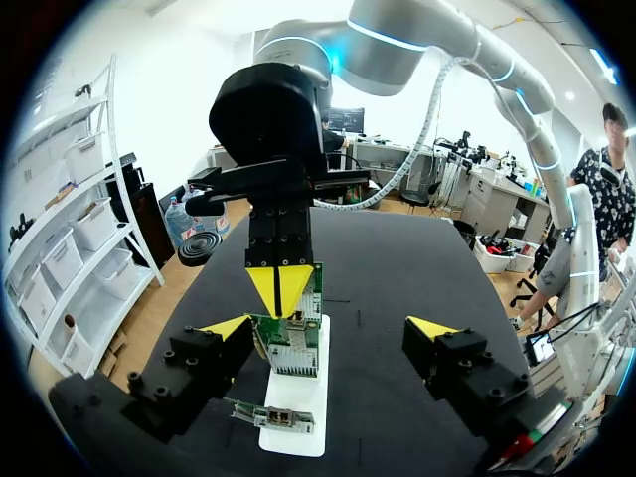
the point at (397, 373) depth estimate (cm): 25
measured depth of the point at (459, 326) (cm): 31
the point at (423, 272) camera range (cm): 43
